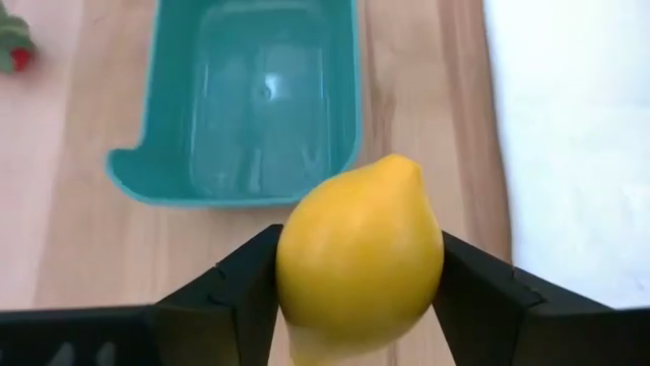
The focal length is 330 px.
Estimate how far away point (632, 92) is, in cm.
18.4
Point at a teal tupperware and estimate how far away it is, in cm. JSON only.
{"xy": [251, 123], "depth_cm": 19.1}
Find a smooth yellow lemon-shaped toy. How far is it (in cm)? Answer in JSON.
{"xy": [360, 263], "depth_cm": 6.4}
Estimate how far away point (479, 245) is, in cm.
17.4
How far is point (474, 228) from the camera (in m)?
0.18
